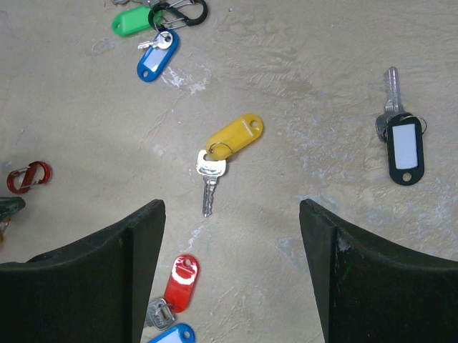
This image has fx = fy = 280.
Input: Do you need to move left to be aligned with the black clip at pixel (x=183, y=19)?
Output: Yes
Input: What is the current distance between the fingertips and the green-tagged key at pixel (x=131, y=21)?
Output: Estimated at 0.199 m.
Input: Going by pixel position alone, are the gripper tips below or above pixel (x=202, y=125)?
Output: The gripper tips appear below pixel (x=202, y=125) in the frame.
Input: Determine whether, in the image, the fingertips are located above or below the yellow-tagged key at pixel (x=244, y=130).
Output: The fingertips appear below the yellow-tagged key at pixel (x=244, y=130) in the image.
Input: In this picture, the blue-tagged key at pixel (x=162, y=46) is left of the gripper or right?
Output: I'd say left.
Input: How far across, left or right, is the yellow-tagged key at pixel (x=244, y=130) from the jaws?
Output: 0.009 m to the right or so.
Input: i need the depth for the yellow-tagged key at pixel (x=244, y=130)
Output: Its depth is about 0.218 m.
